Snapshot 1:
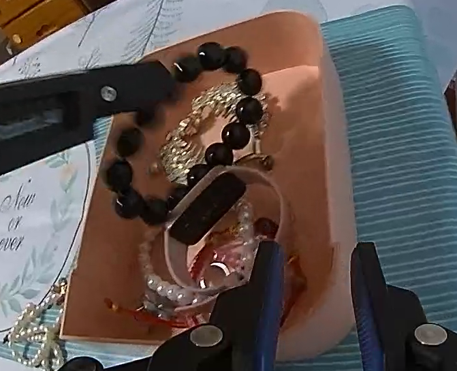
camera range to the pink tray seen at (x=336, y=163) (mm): 165
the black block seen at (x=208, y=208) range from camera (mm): 197
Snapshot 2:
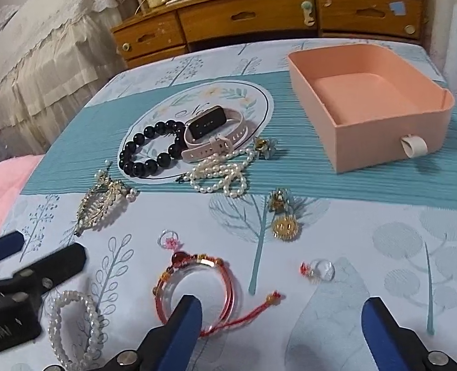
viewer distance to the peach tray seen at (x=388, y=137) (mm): 197
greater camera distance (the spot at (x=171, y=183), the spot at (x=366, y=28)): spot at (x=366, y=28)
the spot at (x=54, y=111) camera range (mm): 1349
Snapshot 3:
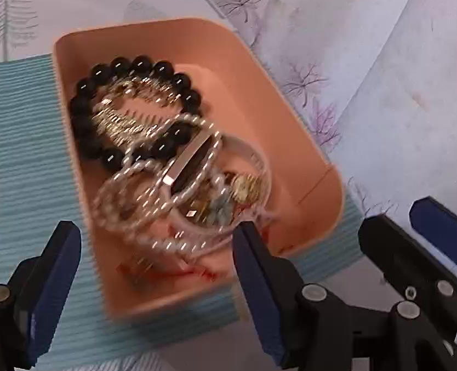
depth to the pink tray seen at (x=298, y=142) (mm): 199
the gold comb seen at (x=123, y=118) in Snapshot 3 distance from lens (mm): 198
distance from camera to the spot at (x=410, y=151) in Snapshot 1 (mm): 191
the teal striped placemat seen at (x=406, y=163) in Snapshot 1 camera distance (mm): 190
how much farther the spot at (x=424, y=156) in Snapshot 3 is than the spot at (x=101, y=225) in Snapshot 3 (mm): 121
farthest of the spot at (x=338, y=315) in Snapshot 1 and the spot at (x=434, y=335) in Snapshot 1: spot at (x=338, y=315) in Snapshot 1
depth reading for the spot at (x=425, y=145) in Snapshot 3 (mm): 282
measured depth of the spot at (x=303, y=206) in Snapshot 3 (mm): 208
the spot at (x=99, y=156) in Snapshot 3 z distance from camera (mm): 182
